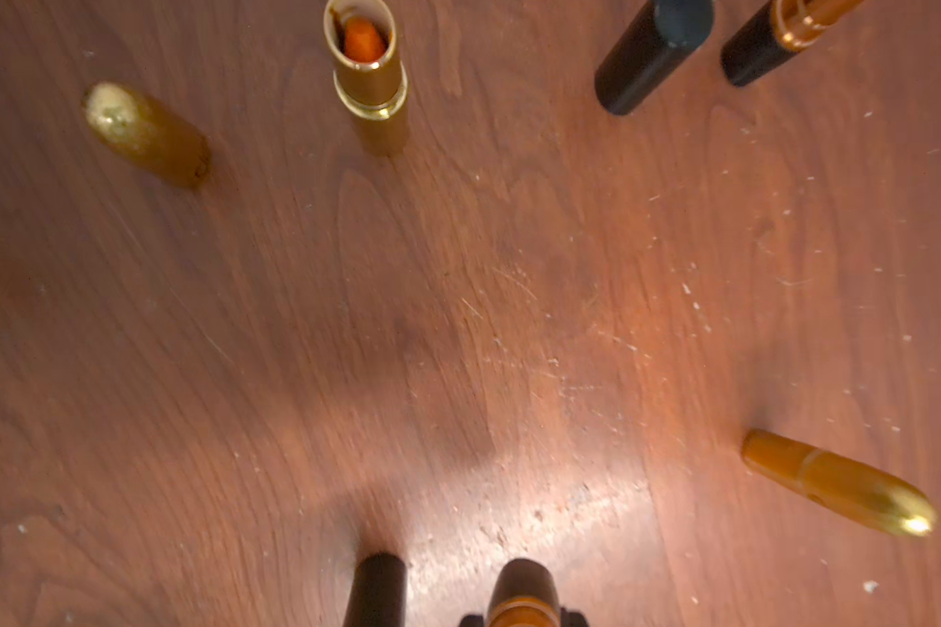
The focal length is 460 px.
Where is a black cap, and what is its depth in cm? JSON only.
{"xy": [669, 27], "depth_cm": 13.6}
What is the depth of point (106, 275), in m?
0.151
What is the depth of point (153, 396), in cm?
15.8
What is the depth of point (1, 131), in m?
0.141
